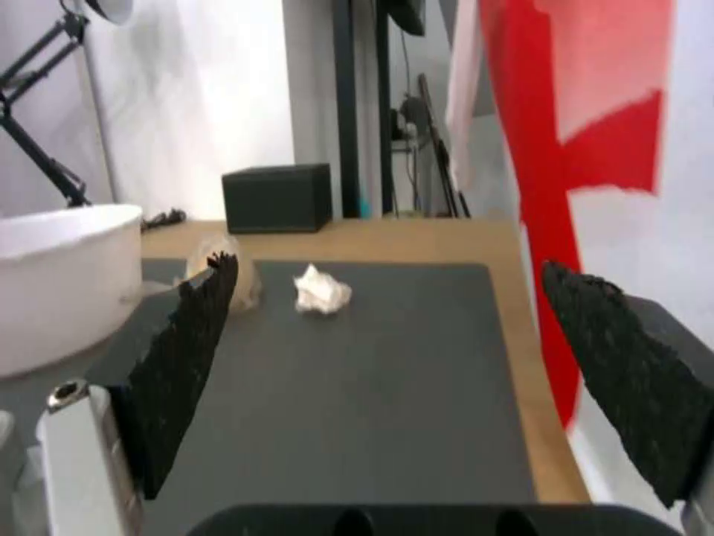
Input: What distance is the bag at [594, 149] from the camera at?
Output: 174 millimeters
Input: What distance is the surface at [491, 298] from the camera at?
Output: 458 millimeters
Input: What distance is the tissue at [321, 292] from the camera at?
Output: 438 millimeters
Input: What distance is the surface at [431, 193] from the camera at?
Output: 2889 millimeters
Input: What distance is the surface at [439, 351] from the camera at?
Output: 367 millimeters
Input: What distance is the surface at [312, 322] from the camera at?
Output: 435 millimeters
